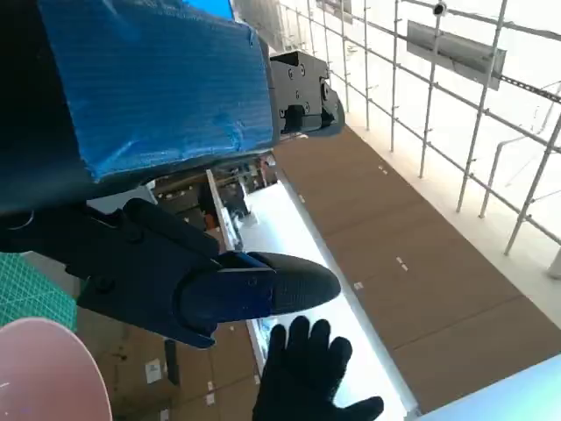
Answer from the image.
Operator: how far between point [394, 146] and point [429, 325]
Use m.
Robot: Estimated: 2.43 m.
Operator: I want to know how far point [515, 343] is from the camera. Use m.
Robot: It's roughly 1.71 m from the lens.
Operator: How much distance lies between point [351, 251] and point [507, 108], point to point (m)?
Robot: Just about 1.61 m.
Operator: From the camera's viewpoint, is point [351, 251] closer in than point [466, 307]?
Robot: No.
Operator: Length of the straight line joining point [515, 343] and point [466, 307] (m)?
Robot: It's about 0.27 m.
Operator: How far back from the lens is point [364, 249] (m)?
Robot: The depth is 2.37 m.
Operator: So how far away from us is point [507, 108] in this picture (m)?
Robot: 2.56 m from the camera.
